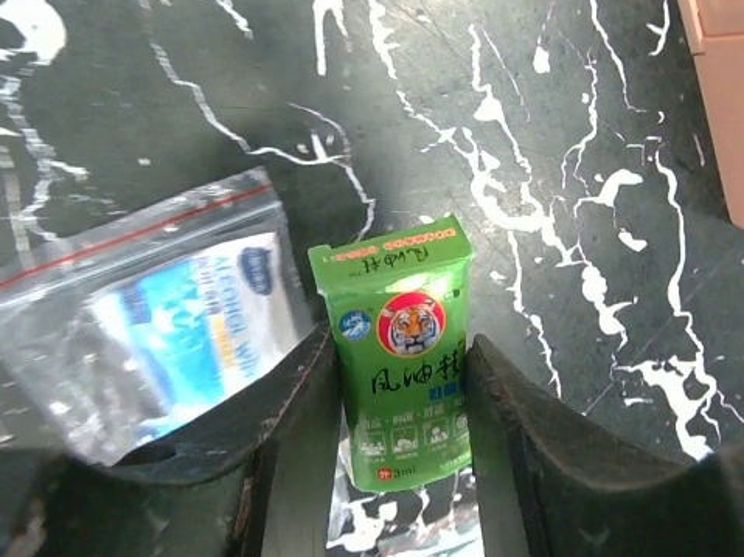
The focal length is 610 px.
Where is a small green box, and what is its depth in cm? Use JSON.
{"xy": [387, 326], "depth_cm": 12.9}
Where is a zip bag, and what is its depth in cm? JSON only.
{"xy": [159, 331], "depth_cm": 17.2}
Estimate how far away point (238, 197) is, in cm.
17.0
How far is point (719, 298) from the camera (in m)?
0.218
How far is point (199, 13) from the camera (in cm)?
16.1
